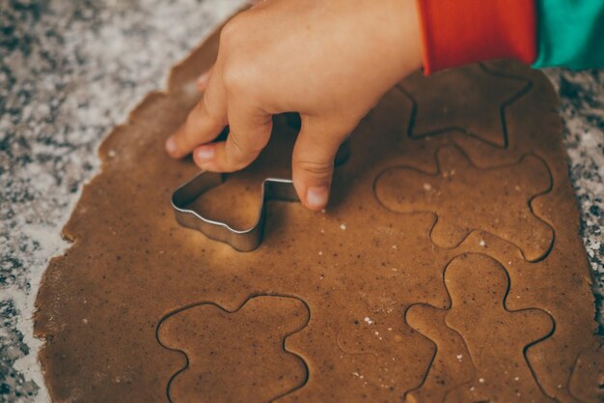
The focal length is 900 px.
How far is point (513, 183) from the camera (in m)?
0.391
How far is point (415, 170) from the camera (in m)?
0.398
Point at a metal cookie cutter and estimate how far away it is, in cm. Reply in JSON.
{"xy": [224, 228], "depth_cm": 37.5}
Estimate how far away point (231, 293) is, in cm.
36.7
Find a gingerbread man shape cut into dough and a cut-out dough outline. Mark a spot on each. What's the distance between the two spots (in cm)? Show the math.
Gingerbread man shape cut into dough: pixel (474, 200), depth ≈ 38.7 cm
Cut-out dough outline: pixel (481, 169), depth ≈ 39.6 cm
Offset in the image plane ≈ 1.5 cm
Depth offset = 39.6 - 38.7 = 0.9 cm
Straight-line distance = sqrt(offset in the image plane^2 + depth offset^2) = sqrt(1.5^2 + 0.9^2) = 1.7 cm
